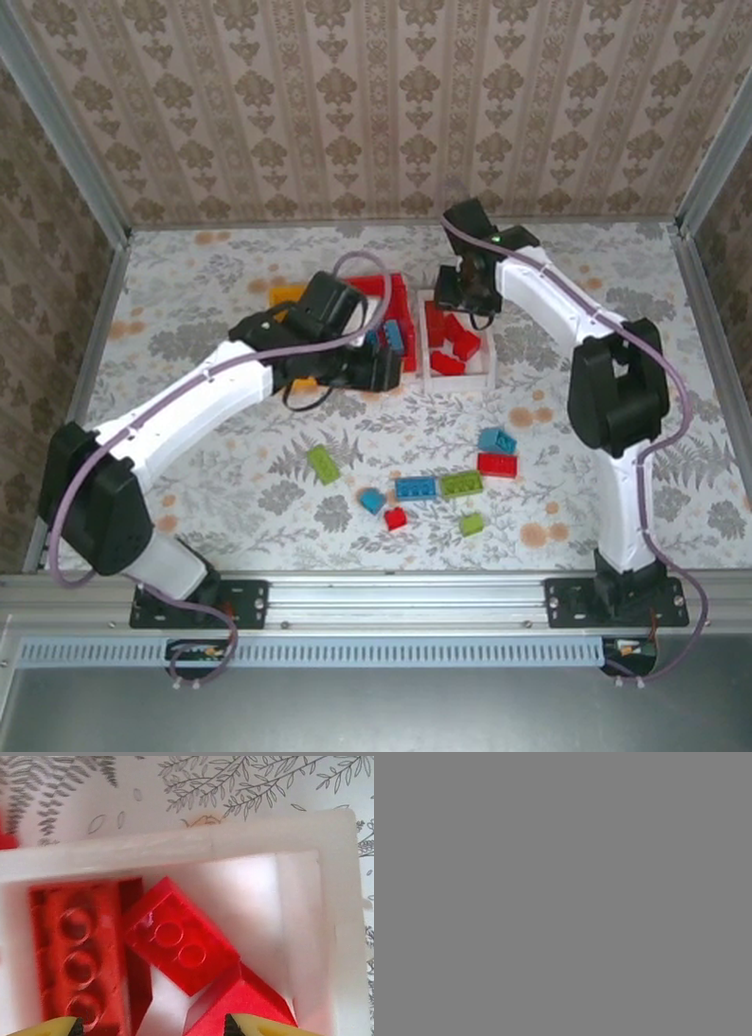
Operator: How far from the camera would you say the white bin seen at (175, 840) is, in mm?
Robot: About 111 mm
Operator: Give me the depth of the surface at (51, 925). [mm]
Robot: About 129 mm
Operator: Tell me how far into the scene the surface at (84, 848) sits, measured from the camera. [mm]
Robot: About 113 mm
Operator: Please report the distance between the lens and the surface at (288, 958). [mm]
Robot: About 184 mm
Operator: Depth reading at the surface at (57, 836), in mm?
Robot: About 192 mm
